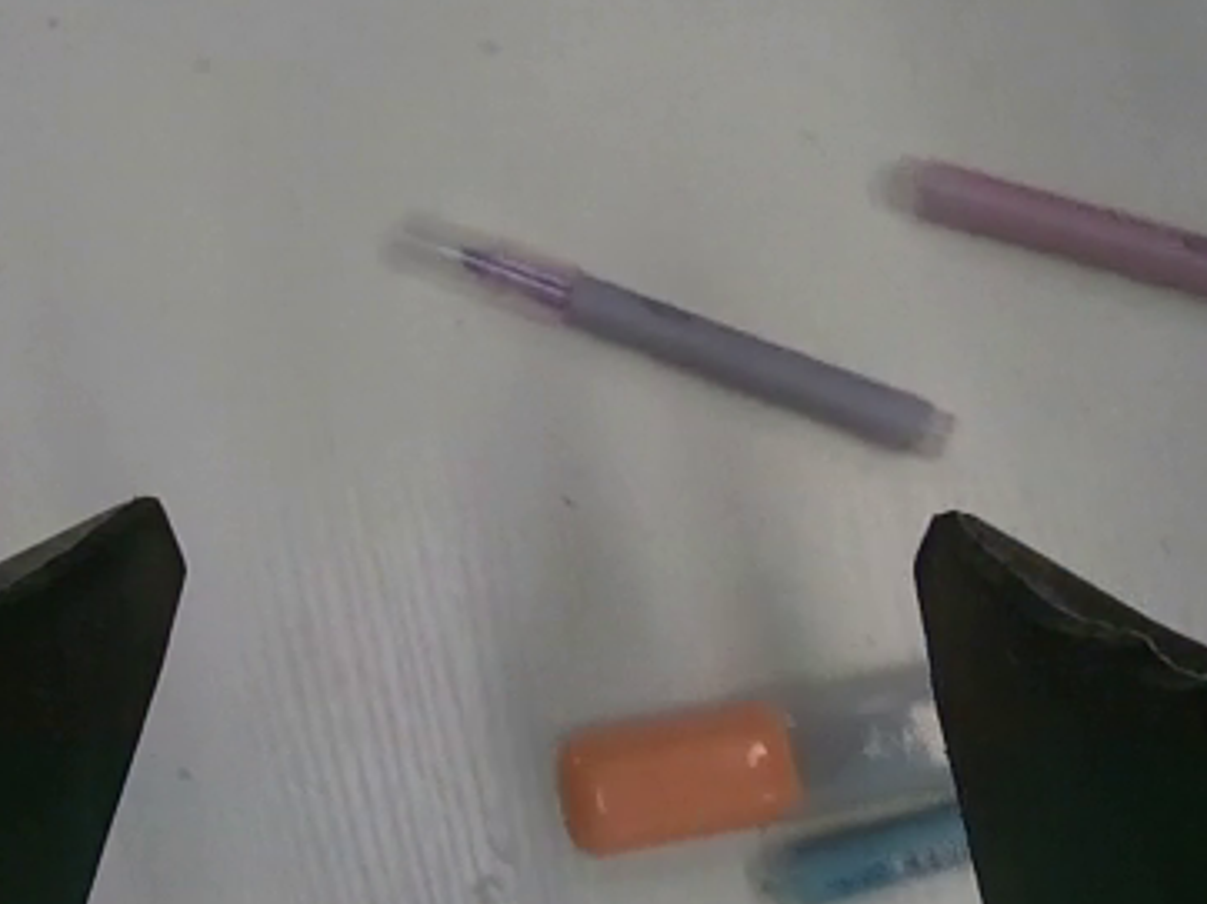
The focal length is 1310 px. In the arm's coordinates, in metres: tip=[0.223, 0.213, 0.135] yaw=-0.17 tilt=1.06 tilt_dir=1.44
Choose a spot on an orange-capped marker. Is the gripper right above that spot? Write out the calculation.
Orange-capped marker: at (681, 775)
Going straight down, the gripper lands at: (607, 582)
Error right in the image ≈ 0.015 m
Error up in the image ≈ -0.037 m
Image right, in the arm's axes = (cos(yaw), sin(yaw)) = (cos(-0.17), sin(-0.17)) = (0.986, -0.169)
Image up, in the arm's axes = (-sin(yaw), cos(yaw)) = (0.169, 0.986)
Move = error right · image right + error up · image up = 0.015 · (0.986, -0.169) + (-0.037) · (0.169, 0.986) = (0.009, -0.039) m
New position = tip + move = (0.223, 0.213) + (0.009, -0.039) = (0.232, 0.174) m
Length of the move = √(0.009² + (-0.039)²) = 0.040 m
Lined up (within 0.02 m)? 0.040 ≥ 0.02, so no
